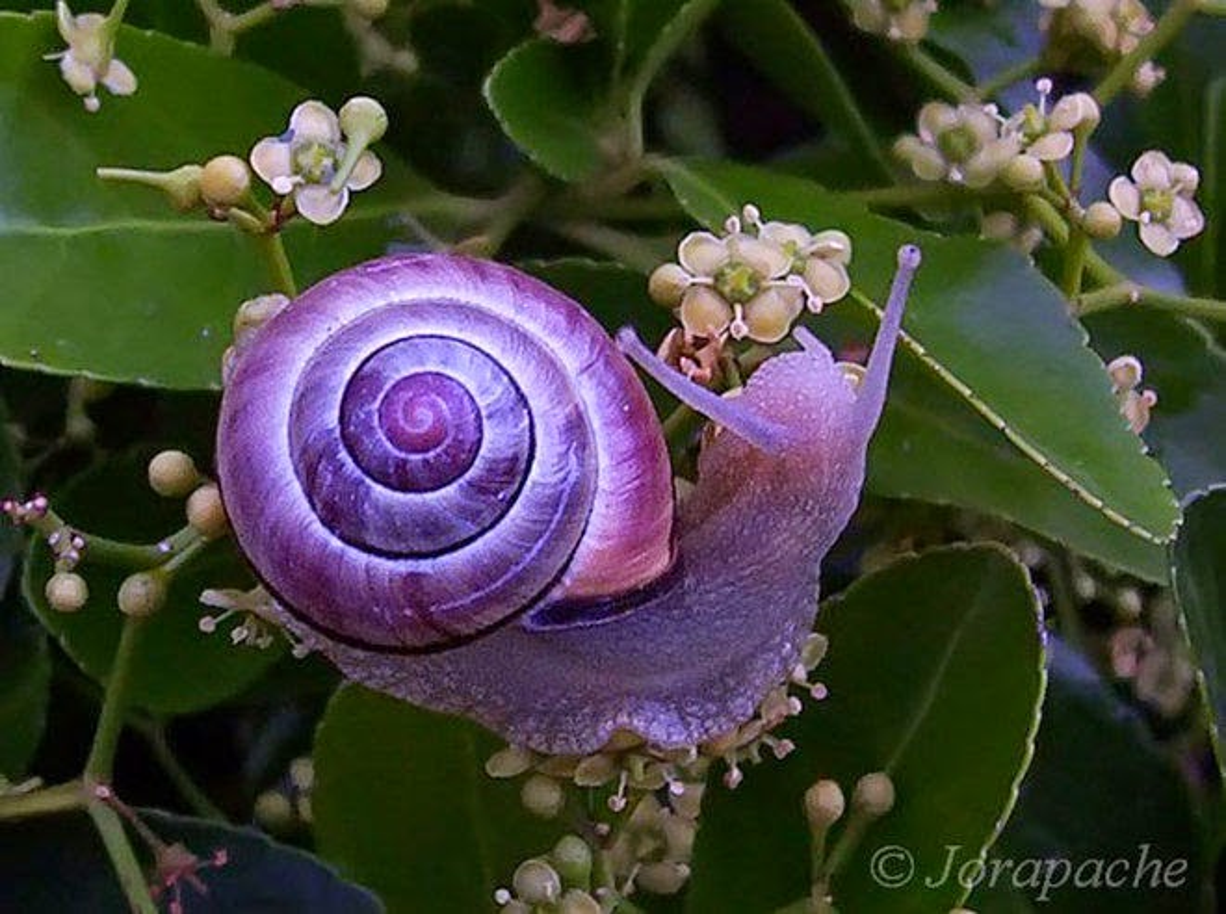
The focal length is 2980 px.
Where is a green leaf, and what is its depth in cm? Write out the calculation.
Position in the image: (979, 366)
Edges: (675, 162), (1169, 534)
Size in pixels = √((1169 - 675)² + (534 - 162)²) = 618 px
Actual size ≈ 2.9 cm
Distance from the camera = focal length · actual size / size in pixels = 2980 · 2.9 / 618 = 14.0 cm
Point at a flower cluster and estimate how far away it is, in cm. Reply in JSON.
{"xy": [753, 277], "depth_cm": 13.6}
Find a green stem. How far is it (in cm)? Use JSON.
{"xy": [114, 703], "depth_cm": 14.5}
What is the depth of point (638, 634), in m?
0.147
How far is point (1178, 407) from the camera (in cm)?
15.9
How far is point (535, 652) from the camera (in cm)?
14.6
